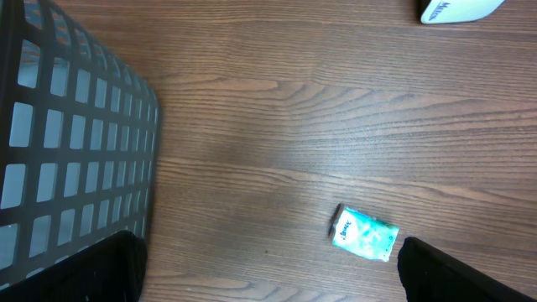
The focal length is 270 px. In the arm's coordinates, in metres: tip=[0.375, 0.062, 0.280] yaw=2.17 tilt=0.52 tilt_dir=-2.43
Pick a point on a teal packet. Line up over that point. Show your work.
Teal packet: pixel (364, 235)
Going straight down, the gripper lands at: (282, 187)
Gap right in the picture ≈ 0.104 m
Gap up in the picture ≈ -0.057 m
Picture right, in the arm's axes = (cos(yaw), sin(yaw)) = (cos(2.17), sin(2.17)) = (-0.564, 0.826)
Picture up, in the arm's axes = (-sin(yaw), cos(yaw)) = (-0.826, -0.564)
Move = gap right × picture right + gap up × picture up = 0.104 × (-0.564, 0.826) + (-0.057) × (-0.826, -0.564) = (-0.012, 0.118) m
Goal = tip + move = (0.375, 0.062) + (-0.012, 0.118) = (0.363, 0.180) m
Length of the move = √((-0.012)² + 0.118²) = 0.119 m
Lined up before the move (within 0.02 m)? 0.119 ≥ 0.02, so no
